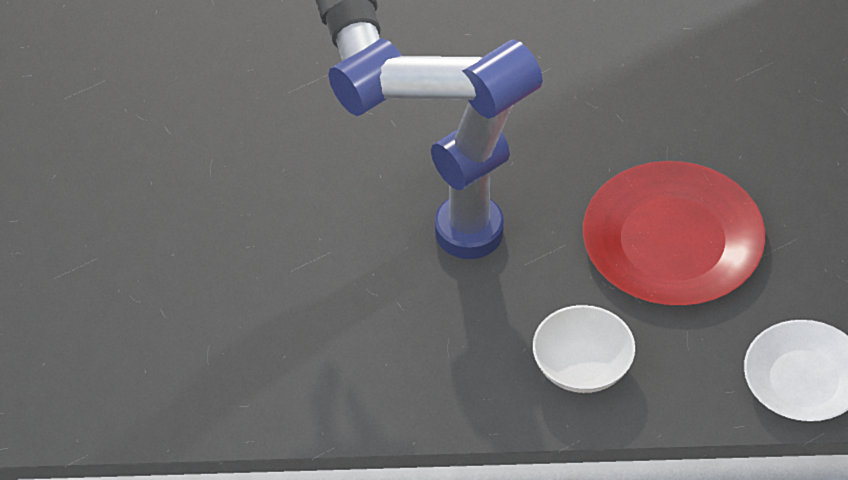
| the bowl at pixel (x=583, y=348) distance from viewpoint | 393 cm |
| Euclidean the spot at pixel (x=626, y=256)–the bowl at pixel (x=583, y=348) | 17 cm |
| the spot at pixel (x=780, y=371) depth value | 391 cm |
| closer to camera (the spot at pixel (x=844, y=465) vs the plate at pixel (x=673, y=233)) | the plate at pixel (x=673, y=233) |
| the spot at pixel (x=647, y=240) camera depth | 404 cm |
